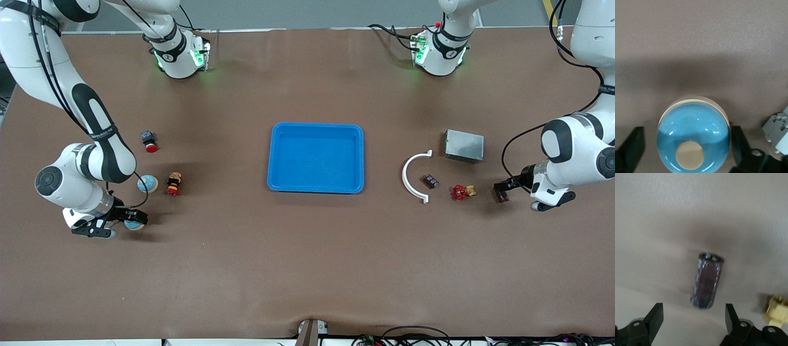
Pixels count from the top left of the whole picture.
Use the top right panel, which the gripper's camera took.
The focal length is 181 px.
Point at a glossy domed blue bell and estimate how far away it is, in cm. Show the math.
Location: (693, 140)
Edge pixels: (657, 136), (730, 136)
Apparent span = 730 - 657 = 73 px
True span ≈ 5.5 cm
Depth = focal length · true span / apparent span = 181 · 5.5 / 73 = 13.6 cm
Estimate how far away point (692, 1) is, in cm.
15.5
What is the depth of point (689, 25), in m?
0.156
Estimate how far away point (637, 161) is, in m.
0.136
